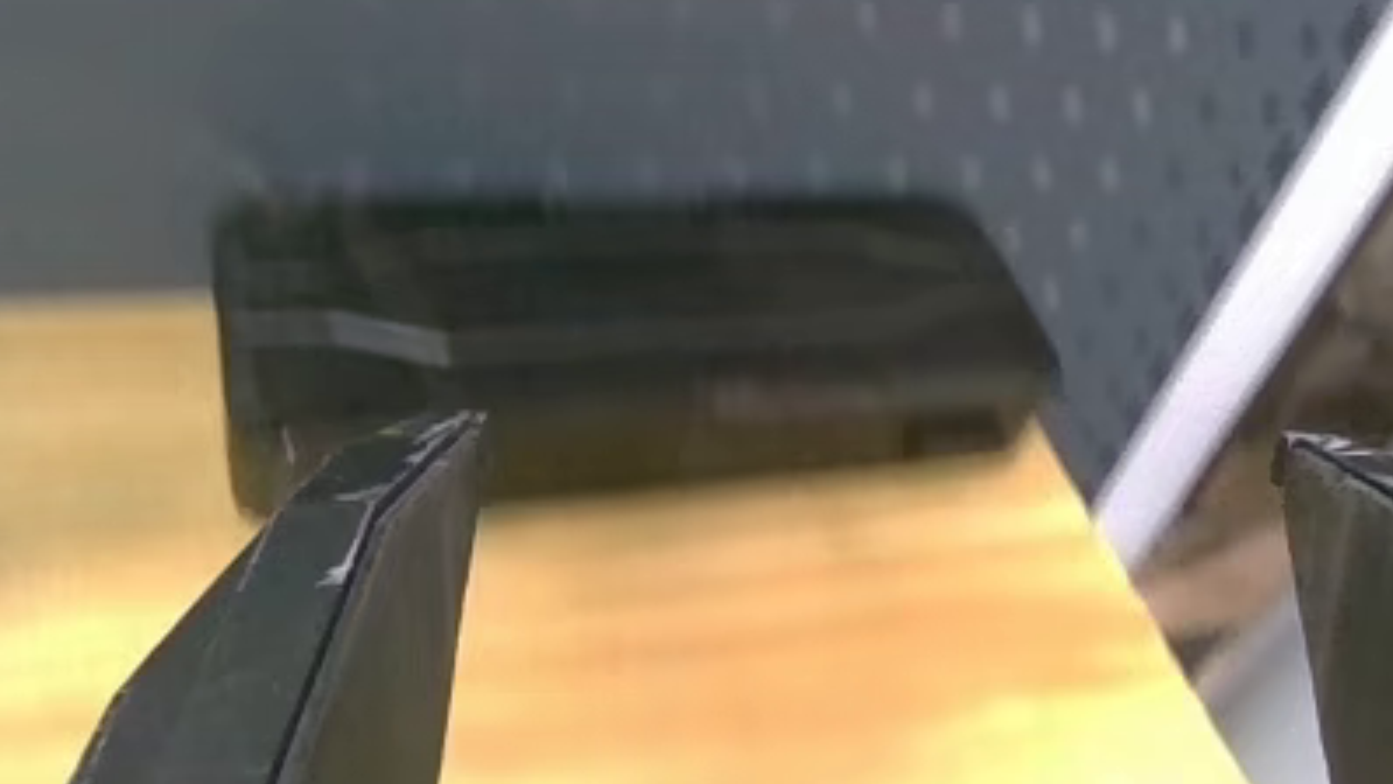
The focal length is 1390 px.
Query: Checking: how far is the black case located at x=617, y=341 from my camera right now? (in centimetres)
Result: Approximately 31.7 cm.
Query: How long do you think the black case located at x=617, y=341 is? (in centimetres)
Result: About 19.9 cm, I think.
